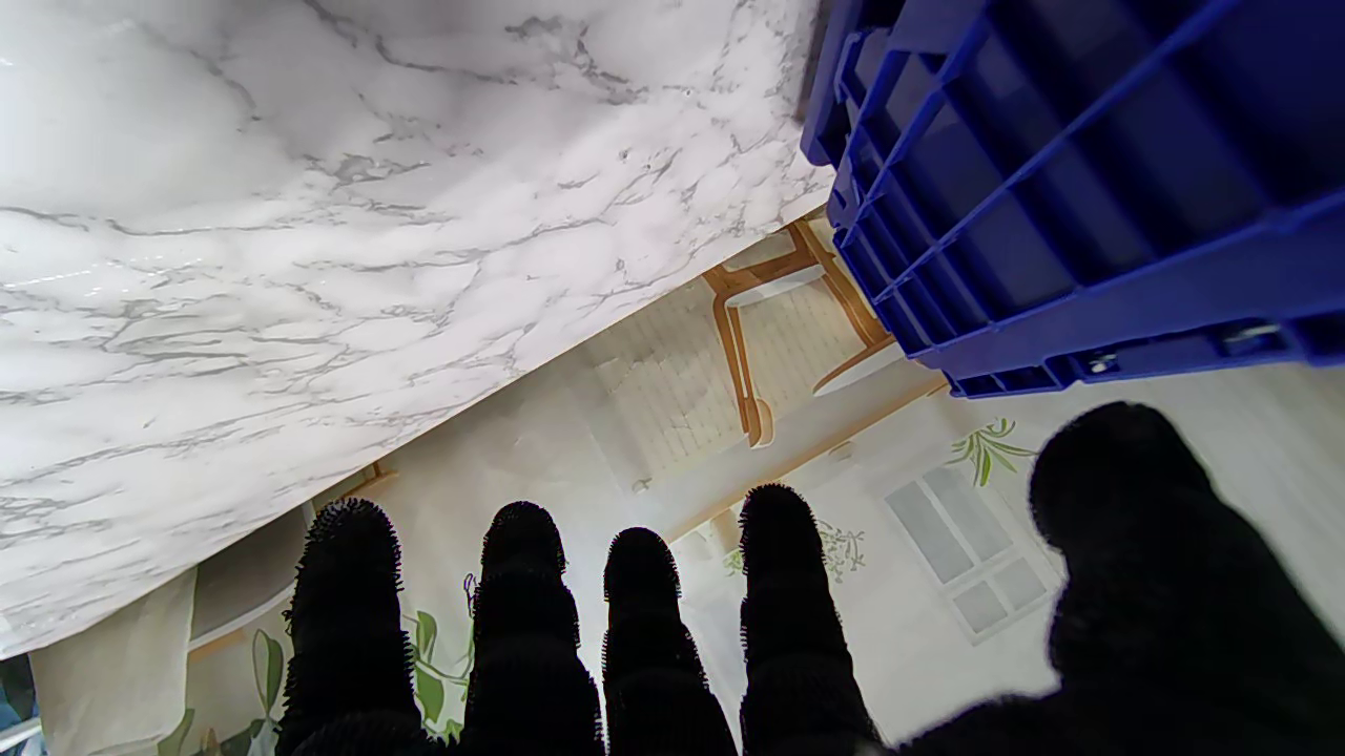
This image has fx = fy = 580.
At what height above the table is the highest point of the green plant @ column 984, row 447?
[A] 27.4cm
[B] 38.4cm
A
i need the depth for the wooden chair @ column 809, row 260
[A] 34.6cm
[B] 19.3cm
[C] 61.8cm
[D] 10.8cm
C
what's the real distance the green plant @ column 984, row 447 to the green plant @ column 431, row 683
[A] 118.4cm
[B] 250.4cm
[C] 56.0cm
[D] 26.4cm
C
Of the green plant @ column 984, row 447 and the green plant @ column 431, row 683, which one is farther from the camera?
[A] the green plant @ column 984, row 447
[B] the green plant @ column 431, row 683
A
